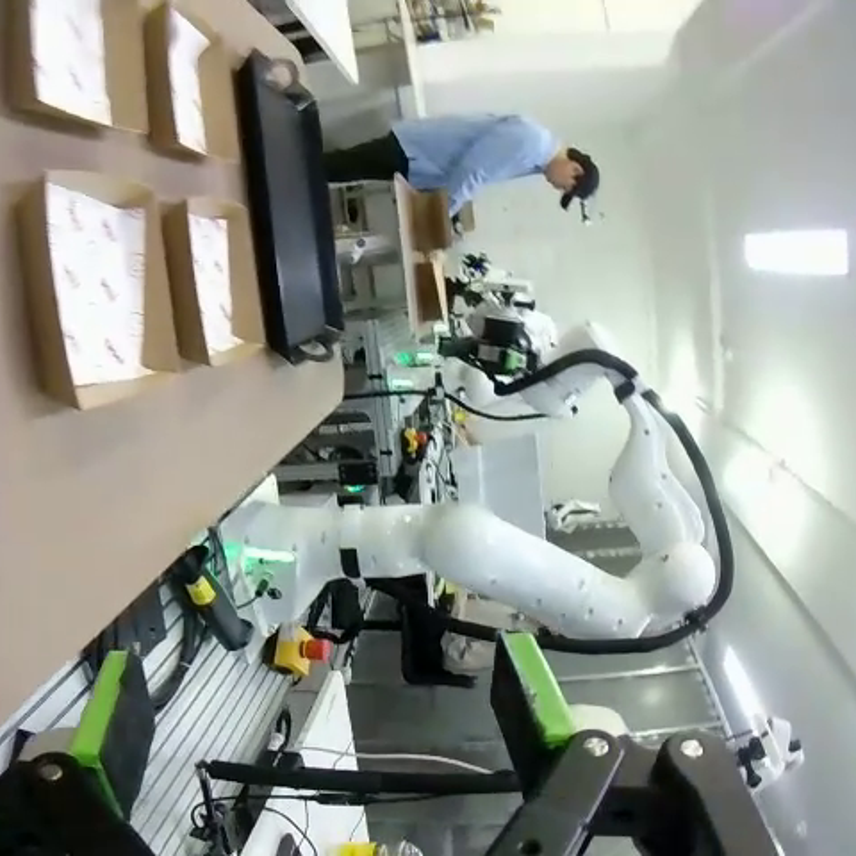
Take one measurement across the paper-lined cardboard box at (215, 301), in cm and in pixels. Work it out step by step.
Actual span ≈ 15.8 cm
Opposite edges: (202, 199), (224, 362)
Span in pixels = √((224 − 202)² + (362 − 199)²) = 164 px
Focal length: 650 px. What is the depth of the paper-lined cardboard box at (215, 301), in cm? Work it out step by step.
Distance = focal length × actual span / span in pixels = 650 × 15.8 / 164 = 62.6 cm
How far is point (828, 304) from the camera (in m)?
2.277
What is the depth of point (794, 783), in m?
2.229
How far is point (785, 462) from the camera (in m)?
2.782
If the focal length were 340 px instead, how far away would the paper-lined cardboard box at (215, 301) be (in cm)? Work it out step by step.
Distance = focal length × actual span / span in pixels = 340 × 15.8 / 164 = 32.8 cm
